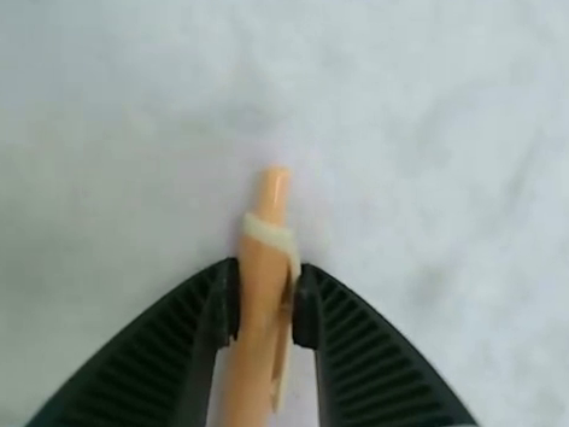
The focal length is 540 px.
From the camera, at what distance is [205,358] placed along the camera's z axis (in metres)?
0.109

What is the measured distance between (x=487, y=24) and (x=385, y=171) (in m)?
0.038

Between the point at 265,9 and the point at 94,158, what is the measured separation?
2.07 inches

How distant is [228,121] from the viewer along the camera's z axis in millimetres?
125

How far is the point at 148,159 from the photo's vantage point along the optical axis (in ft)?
0.421

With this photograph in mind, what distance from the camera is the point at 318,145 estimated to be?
0.409 ft

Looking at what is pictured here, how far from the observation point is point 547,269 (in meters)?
0.127

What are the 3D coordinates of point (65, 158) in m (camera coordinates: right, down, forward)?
(-0.052, -0.013, 0.130)

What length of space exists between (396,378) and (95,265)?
0.258ft

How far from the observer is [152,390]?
0.308 ft

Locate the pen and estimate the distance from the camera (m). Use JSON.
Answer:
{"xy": [262, 241], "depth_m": 0.127}

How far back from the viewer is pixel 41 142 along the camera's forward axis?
5.09 inches

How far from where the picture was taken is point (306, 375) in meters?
0.134

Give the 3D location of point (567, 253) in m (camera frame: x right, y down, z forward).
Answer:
(0.065, 0.009, 0.125)

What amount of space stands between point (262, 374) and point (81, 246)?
54mm
